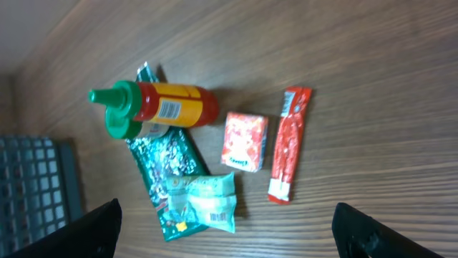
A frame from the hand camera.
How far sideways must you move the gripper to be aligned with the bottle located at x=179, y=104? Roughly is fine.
59 mm to the left.
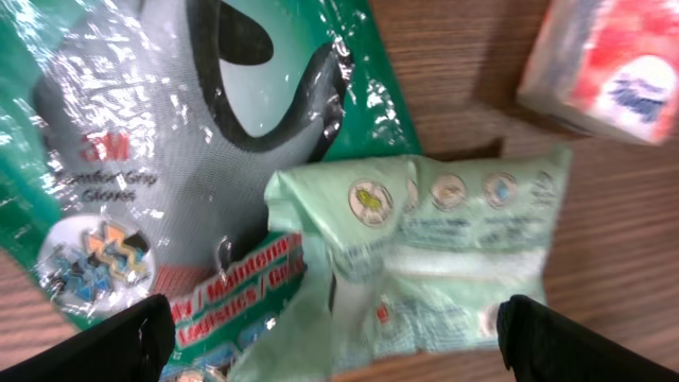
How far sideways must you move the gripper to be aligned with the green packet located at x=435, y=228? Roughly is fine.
30 mm to the right.
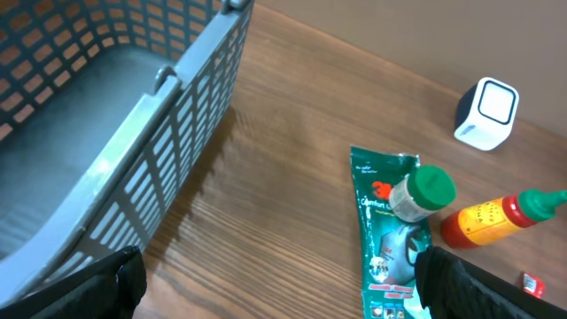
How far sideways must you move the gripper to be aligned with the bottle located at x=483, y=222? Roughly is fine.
287 mm to the right.
